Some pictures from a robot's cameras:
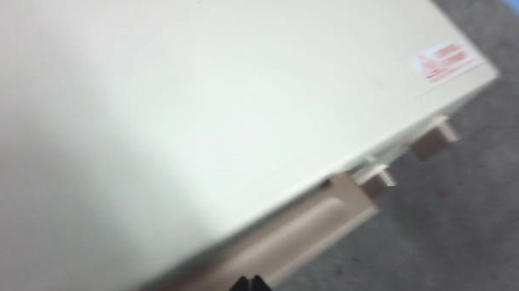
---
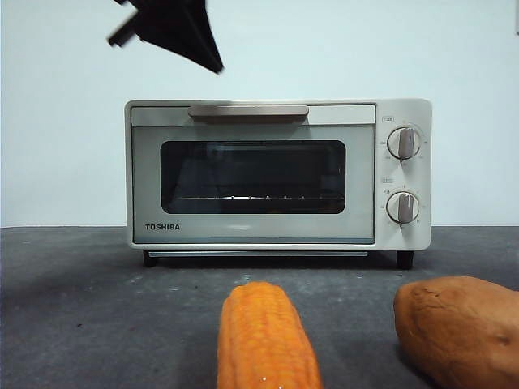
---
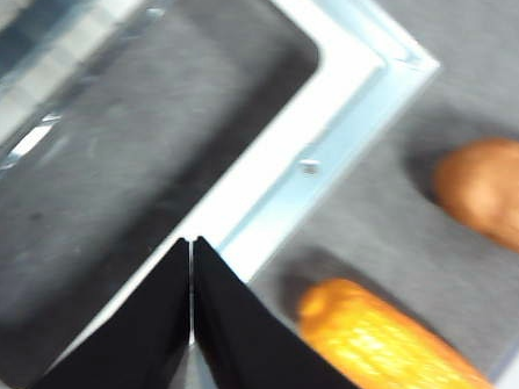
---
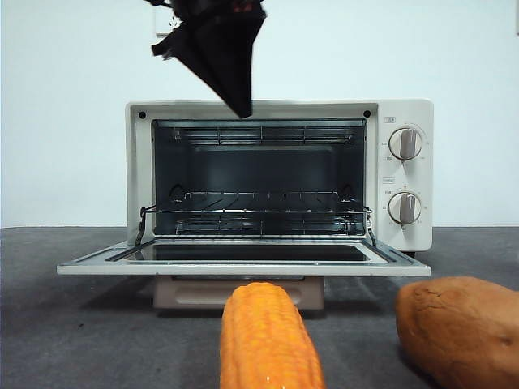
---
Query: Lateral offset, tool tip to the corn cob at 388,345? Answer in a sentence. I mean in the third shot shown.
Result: That's 97 mm right.
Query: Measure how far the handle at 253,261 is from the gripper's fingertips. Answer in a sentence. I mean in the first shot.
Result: It's 45 mm.
